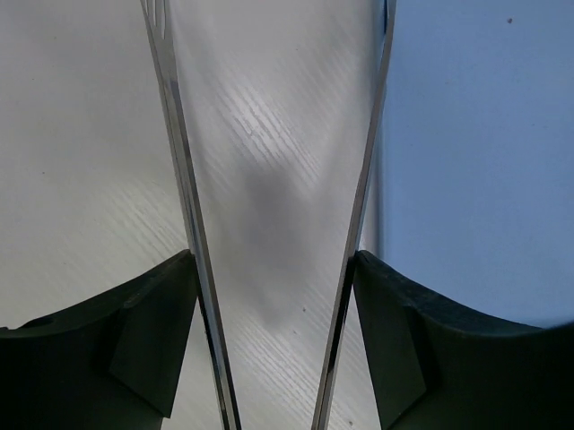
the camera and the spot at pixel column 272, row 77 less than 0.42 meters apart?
Yes.

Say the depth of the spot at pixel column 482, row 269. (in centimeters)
About 21.1 centimeters.

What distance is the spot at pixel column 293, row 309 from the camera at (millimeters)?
About 209 millimeters.

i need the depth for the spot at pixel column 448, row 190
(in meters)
About 0.204 meters.

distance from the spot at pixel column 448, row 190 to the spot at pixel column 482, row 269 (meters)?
About 0.053 meters.

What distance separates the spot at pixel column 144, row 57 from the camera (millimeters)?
About 188 millimeters.

